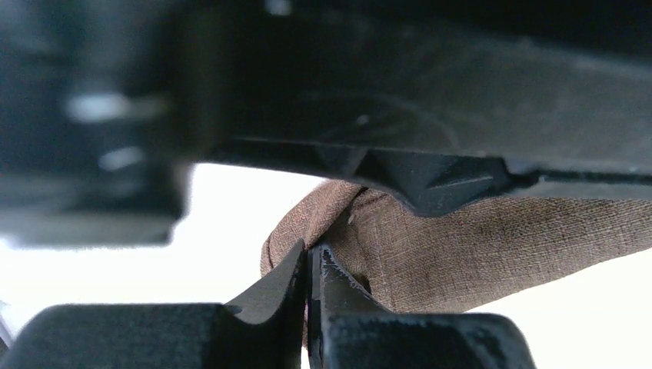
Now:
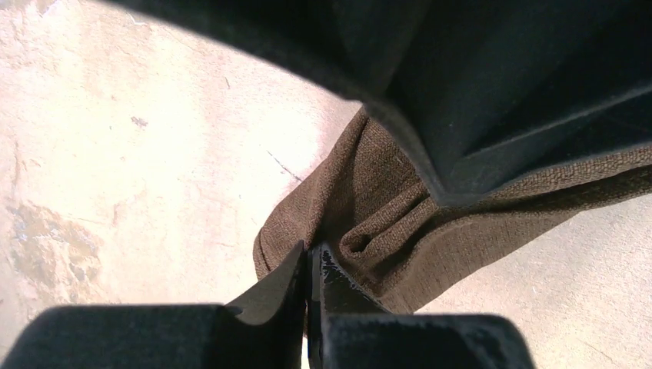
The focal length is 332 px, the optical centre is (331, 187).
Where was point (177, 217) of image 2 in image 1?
[220, 217]
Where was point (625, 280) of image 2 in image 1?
out of view
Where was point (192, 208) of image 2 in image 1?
[237, 209]
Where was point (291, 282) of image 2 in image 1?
on the gripper
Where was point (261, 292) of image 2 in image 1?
on the gripper
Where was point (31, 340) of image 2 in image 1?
on the gripper
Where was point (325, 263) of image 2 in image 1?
on the gripper
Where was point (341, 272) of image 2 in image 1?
on the gripper
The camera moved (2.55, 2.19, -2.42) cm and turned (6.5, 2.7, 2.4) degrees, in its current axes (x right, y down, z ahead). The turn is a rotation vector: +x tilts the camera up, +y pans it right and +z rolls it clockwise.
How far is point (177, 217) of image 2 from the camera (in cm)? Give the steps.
Match in image 1: (220, 217)
Lens distortion: small
With the camera's turn undone = (220, 217) rotated by (-6.5, -2.7, -2.4) degrees = (202, 262)
Disparity in y = 262 - 217 = 45 px
Pixels from centre = 262 - 187 = 75 px
Depth = (focal length · move down - pixels from centre · move ahead) / disparity = (332 · 2.19 - 75 · (-2.42)) / 45 = (727.08 - (-181.5)) / 45 = 908.58 / 45 = 20.2 cm
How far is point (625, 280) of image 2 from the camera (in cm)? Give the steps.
Match in image 1: out of view, so can't triangulate
Estimated depth ≈ 15.3 cm
